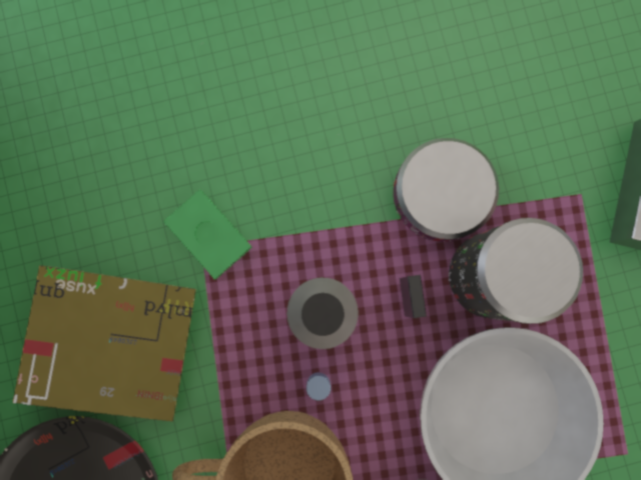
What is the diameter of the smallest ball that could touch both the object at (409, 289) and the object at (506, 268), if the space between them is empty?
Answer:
3 centimetres
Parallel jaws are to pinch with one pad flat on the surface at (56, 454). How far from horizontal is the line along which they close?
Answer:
90 degrees
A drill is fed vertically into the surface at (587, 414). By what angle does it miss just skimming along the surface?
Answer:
10 degrees
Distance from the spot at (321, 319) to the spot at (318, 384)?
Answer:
10 centimetres
